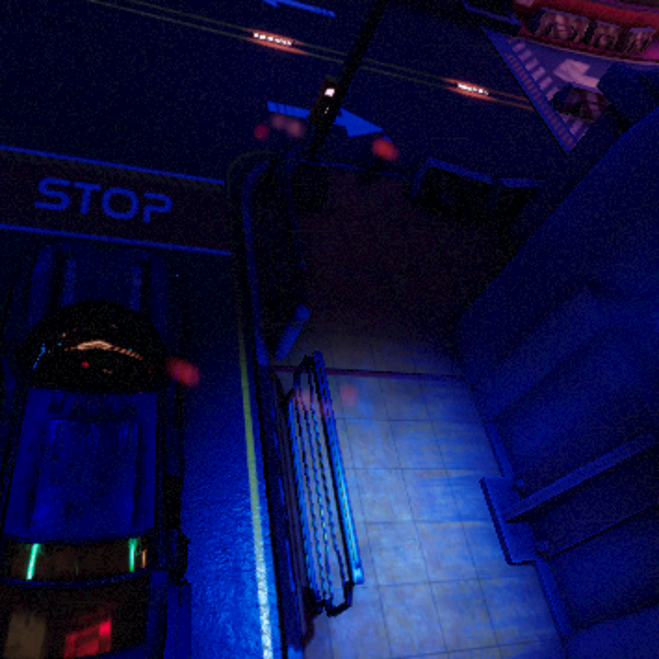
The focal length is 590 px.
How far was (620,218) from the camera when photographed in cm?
725

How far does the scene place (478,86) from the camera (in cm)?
1730

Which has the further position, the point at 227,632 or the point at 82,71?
the point at 82,71

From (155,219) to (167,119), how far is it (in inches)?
112

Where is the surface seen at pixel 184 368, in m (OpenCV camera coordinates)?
(-1.73, 0.41, 7.07)

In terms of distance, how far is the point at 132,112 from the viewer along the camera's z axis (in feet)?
36.0

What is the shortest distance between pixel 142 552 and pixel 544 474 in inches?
214

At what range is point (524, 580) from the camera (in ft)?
27.4

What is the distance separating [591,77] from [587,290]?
56.9 ft

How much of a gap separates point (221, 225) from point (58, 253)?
333 cm

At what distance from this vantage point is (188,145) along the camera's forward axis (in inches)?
433

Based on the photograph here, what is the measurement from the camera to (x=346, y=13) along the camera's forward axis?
56.1 feet

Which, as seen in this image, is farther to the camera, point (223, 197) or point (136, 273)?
point (223, 197)

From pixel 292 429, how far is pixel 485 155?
395 inches

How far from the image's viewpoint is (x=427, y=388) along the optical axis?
954 centimetres

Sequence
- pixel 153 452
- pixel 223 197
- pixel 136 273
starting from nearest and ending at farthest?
1. pixel 153 452
2. pixel 136 273
3. pixel 223 197

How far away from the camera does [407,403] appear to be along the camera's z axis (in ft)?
30.3

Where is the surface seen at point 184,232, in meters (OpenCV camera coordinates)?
(-2.45, -1.66, 9.72)

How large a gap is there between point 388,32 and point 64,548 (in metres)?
17.0

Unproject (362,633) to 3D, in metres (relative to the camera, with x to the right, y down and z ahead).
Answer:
(0.34, 3.29, 7.18)

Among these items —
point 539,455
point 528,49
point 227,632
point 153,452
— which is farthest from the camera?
point 528,49

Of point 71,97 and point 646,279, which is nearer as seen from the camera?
point 646,279

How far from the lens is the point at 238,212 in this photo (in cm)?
1047
